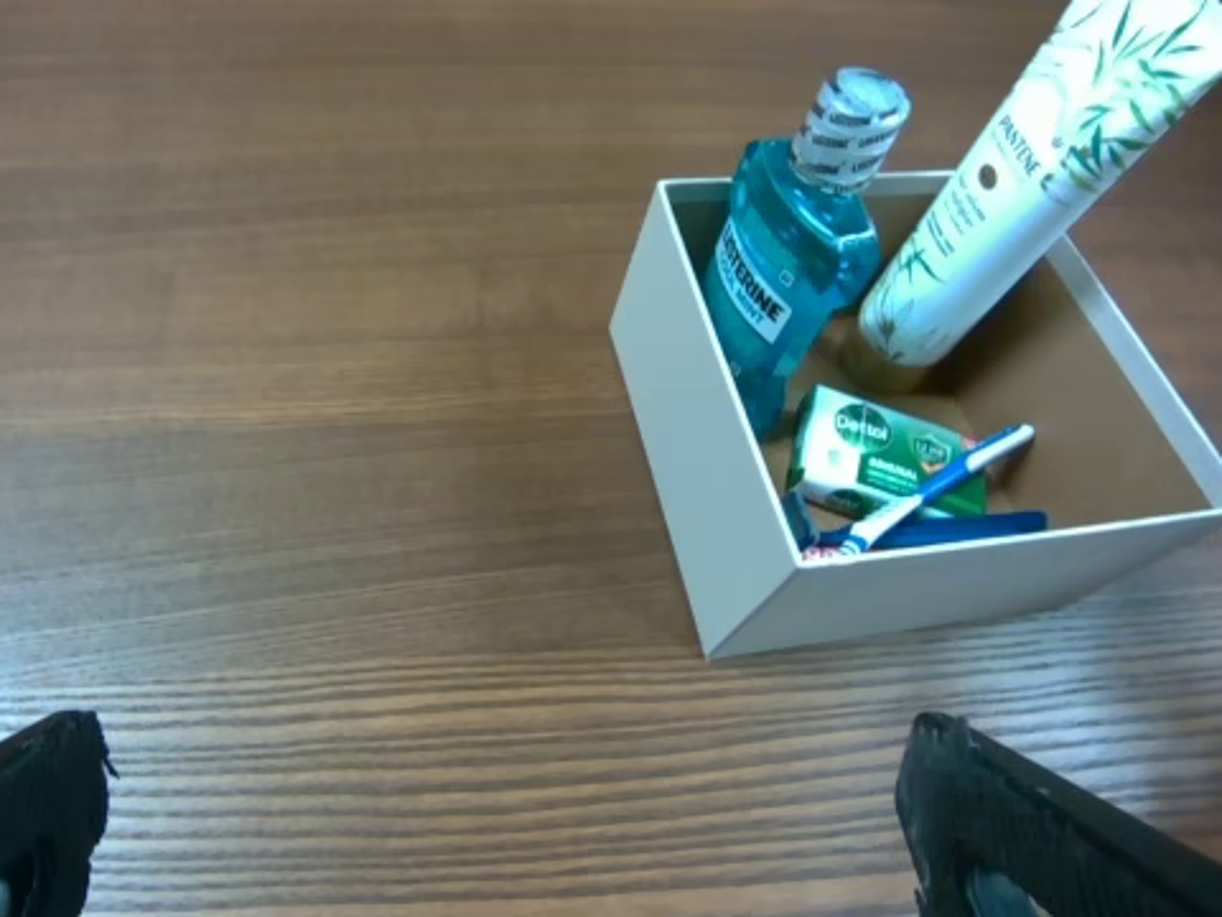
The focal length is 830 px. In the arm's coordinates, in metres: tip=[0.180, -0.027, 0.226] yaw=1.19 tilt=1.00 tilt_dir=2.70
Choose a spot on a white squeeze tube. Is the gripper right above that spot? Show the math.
White squeeze tube: pixel (1131, 59)
Where the gripper would land: (440, 891)
Offset right in the picture ~ 0.226 m
Offset up in the picture ~ 0.253 m
Picture right, in the arm's axes = (cos(yaw), sin(yaw)) = (cos(1.19), sin(1.19)) = (0.372, 0.928)
Picture up, in the arm's axes = (-sin(yaw), cos(yaw)) = (-0.928, 0.372)
Move = offset right * picture right + offset up * picture up = 0.226 * (0.372, 0.928) + 0.253 * (-0.928, 0.372) = (-0.151, 0.304) m
New position = tip + move = (0.180, -0.027) + (-0.151, 0.304) = (0.029, 0.277) m
Distance to move = sqrt((-0.151)**2 + 0.304**2) = 0.339 m
Lined up (within 0.02 m)? 0.339 >= 0.02, so no
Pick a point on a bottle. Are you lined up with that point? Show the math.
Bottle: pixel (793, 266)
Where the gripper would land: (440, 891)
Offset right in the picture ~ 0.124 m
Offset up in the picture ~ 0.213 m
Picture right, in the arm's axes = (cos(yaw), sin(yaw)) = (cos(1.19), sin(1.19)) = (0.372, 0.928)
Picture up, in the arm's axes = (-sin(yaw), cos(yaw)) = (-0.928, 0.372)
Move = offset right * picture right + offset up * picture up = 0.124 * (0.372, 0.928) + 0.213 * (-0.928, 0.372) = (-0.152, 0.194) m
New position = tip + move = (0.180, -0.027) + (-0.152, 0.194) = (0.028, 0.167) m
Distance to move = sqrt((-0.152)**2 + 0.194**2) = 0.246 m
Lined up (within 0.02 m)? 0.246 >= 0.02, so no
